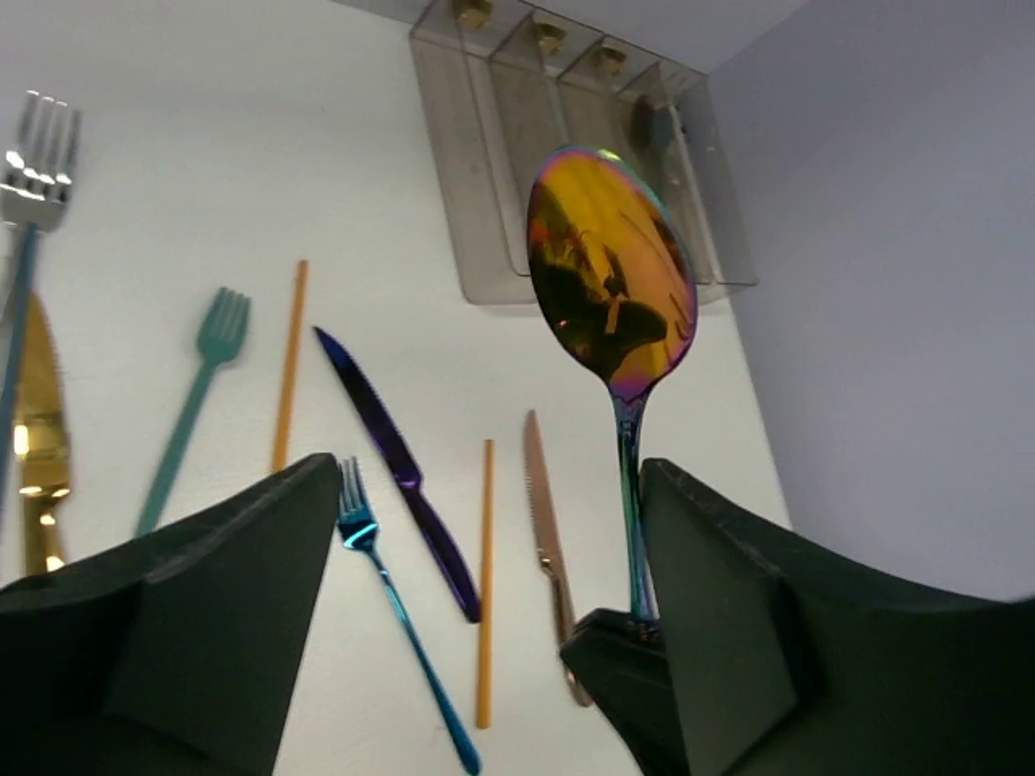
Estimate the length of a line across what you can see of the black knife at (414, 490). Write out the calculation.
True span ≈ 20.0 cm
Edge pixels: (334, 338), (479, 613)
Span in the image = √((479 - 334)² + (613 - 338)²) = 311 px
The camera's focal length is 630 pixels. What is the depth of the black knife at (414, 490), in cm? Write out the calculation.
Depth = focal length × true span / span in the image = 630 × 20.0 / 311 = 40.5 cm
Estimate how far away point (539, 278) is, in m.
0.131
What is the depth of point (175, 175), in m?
0.360
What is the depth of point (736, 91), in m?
0.709
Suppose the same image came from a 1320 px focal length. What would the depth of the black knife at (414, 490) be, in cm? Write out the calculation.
Depth = focal length × true span / span in the image = 1320 × 20.0 / 311 = 84.9 cm
